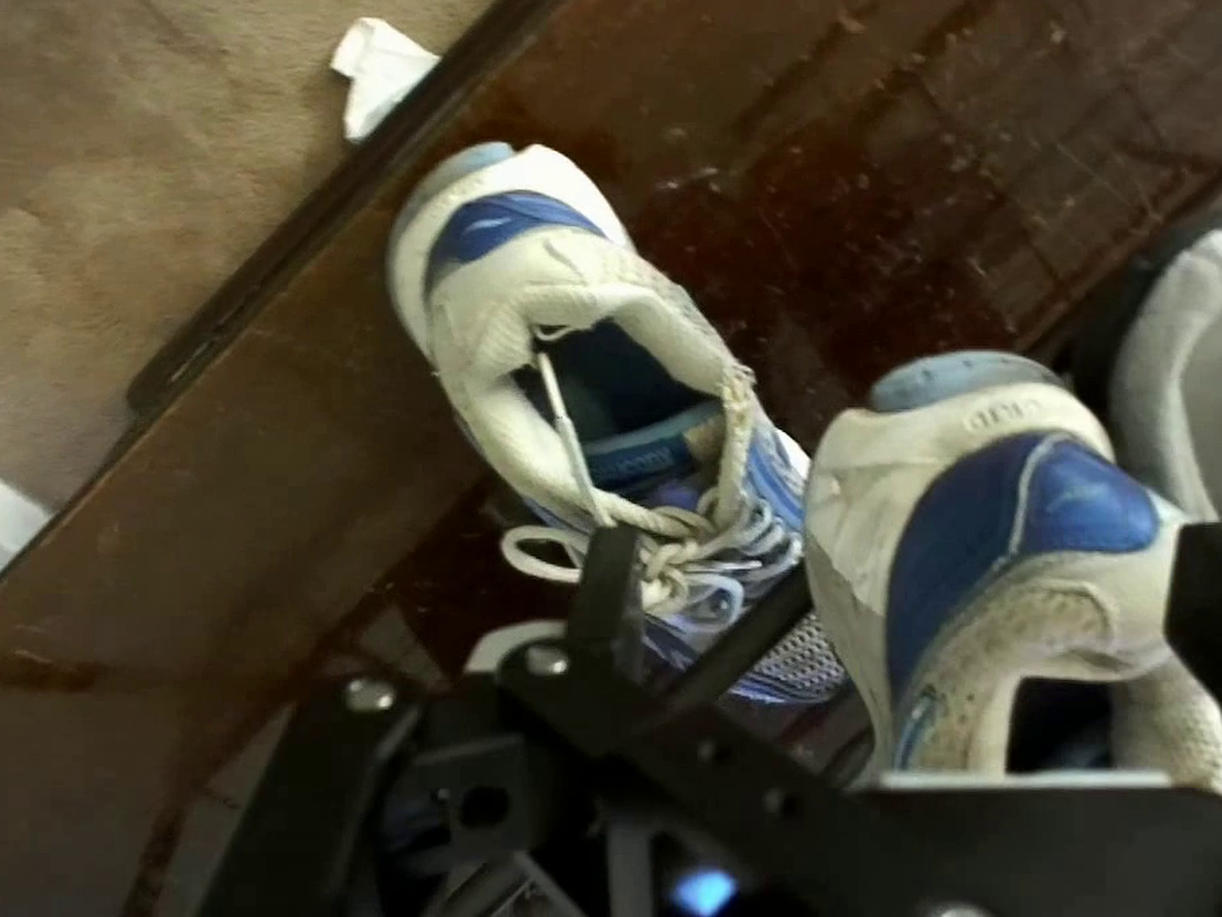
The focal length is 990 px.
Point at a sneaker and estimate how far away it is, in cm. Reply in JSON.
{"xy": [595, 380], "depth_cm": 35.8}
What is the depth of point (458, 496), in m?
0.41
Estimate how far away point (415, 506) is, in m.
0.41
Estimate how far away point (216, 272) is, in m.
1.11
